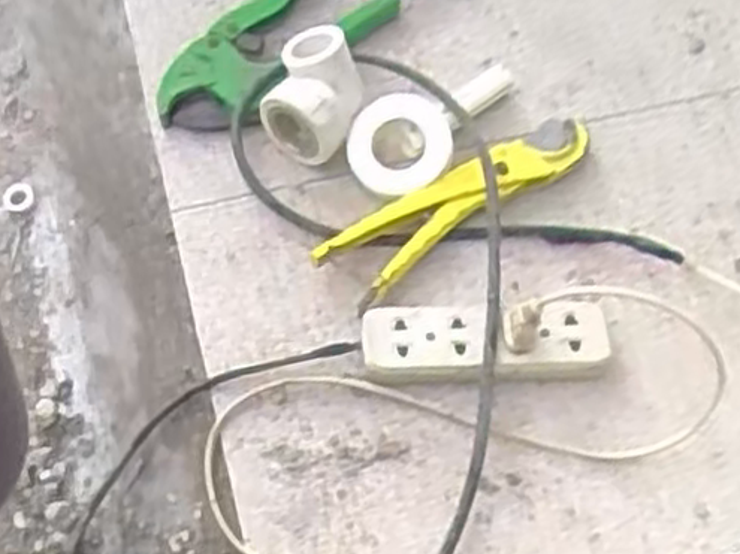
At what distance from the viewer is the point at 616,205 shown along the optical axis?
0.690 meters

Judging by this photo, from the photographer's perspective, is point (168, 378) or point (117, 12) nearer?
point (168, 378)

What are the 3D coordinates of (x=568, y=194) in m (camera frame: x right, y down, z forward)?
(0.129, -0.054, 0.686)

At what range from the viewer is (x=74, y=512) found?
2.024 ft

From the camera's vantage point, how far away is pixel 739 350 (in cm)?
64.3

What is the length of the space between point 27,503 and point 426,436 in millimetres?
245

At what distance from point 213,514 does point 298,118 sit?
0.252 metres

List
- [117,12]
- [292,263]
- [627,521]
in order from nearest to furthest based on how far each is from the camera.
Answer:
[627,521]
[292,263]
[117,12]

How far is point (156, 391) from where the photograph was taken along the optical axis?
0.630m

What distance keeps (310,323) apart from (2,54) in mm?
332

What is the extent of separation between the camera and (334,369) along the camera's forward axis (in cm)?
62.4

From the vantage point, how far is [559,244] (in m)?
0.672

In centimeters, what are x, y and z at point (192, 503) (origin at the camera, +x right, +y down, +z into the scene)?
(-10.3, 13.1, 59.7)

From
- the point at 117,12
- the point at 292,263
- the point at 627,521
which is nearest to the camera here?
the point at 627,521

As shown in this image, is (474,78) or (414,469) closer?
(414,469)

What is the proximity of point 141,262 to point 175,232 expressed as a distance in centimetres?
3.2

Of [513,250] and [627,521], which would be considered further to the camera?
[513,250]

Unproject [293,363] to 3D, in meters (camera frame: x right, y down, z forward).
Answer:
(-0.046, 0.052, 0.624)

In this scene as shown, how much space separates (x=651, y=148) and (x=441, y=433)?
0.814 feet

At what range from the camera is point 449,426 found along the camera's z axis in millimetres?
614

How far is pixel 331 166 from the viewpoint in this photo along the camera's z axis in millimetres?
678

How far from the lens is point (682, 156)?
27.73 inches

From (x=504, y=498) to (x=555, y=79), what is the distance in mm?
294
